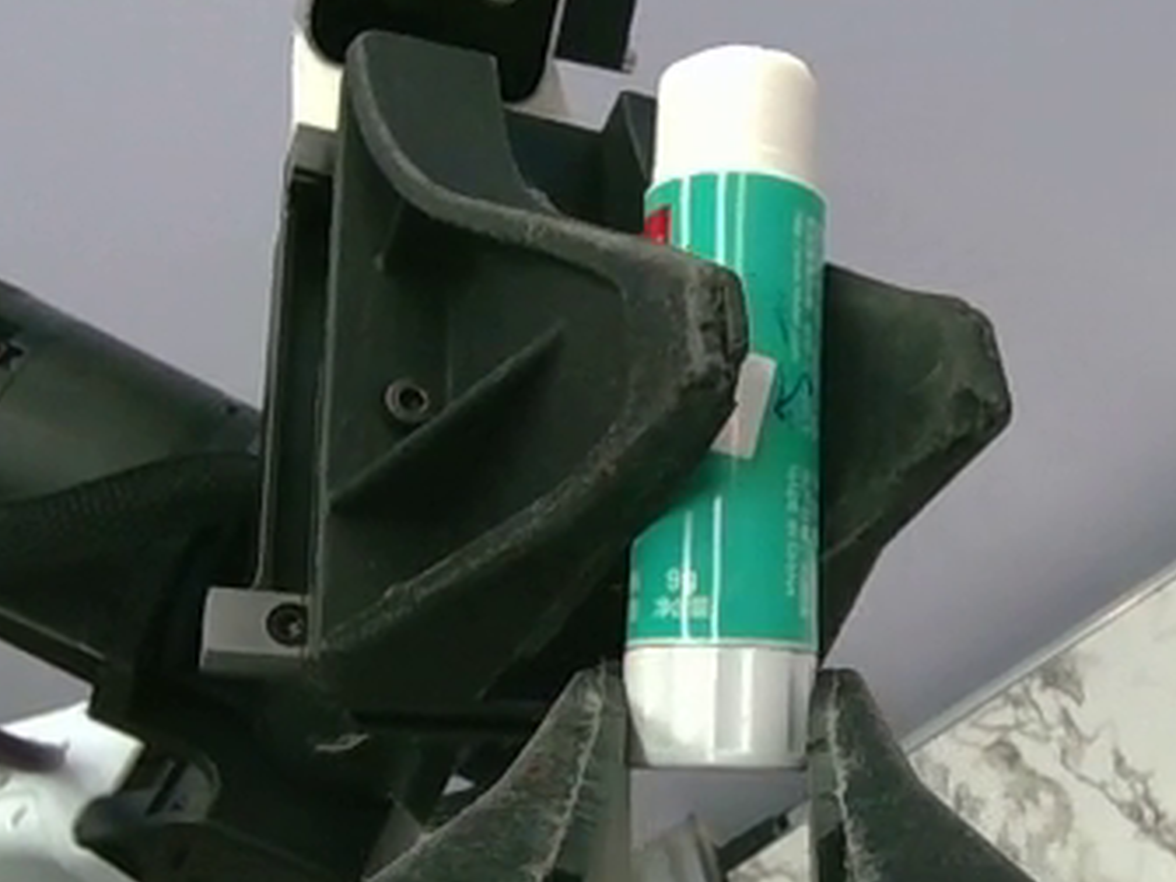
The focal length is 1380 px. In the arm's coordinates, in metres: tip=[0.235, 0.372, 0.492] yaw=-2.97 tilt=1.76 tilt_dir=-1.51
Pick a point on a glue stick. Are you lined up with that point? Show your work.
Glue stick: at (726, 561)
Spot straight below the gripper: (741, 700)
Offset right in the picture ≈ 0.010 m
Offset up in the picture ≈ -0.004 m
Picture right, in the arm's axes = (cos(yaw), sin(yaw)) = (cos(-2.97), sin(-2.97)) = (-0.985, -0.171)
Picture up, in the arm's axes = (-sin(yaw), cos(yaw)) = (0.171, -0.985)
Move = offset right × picture right + offset up × picture up = 0.010 × (-0.985, -0.171) + (-0.004) × (0.171, -0.985) = (-0.011, 0.002) m
Goal = tip + move = (0.235, 0.372) + (-0.011, 0.002) = (0.224, 0.374) m
Length of the move = √((-0.011)² + 0.002²) = 0.011 m
Lined up (within 0.02 m)? 0.011 < 0.02, so yes
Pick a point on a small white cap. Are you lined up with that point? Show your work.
Small white cap: at (740, 99)
Spot straight below the gripper: (741, 700)
Offset right in the picture ≈ 0.027 m
Offset up in the picture ≈ 0.033 m
Picture right, in the arm's axes = (cos(yaw), sin(yaw)) = (cos(-2.97), sin(-2.97)) = (-0.985, -0.171)
Picture up, in the arm's axes = (-sin(yaw), cos(yaw)) = (0.171, -0.985)
Move = offset right × picture right + offset up × picture up = 0.027 × (-0.985, -0.171) + 0.033 × (0.171, -0.985) = (-0.021, -0.037) m
Goal = tip + move = (0.235, 0.372) + (-0.021, -0.037) = (0.214, 0.335) m
Length of the move = √((-0.021)² + (-0.037)²) = 0.043 m
Lined up (within 0.02 m)? 0.043 ≥ 0.02, so no
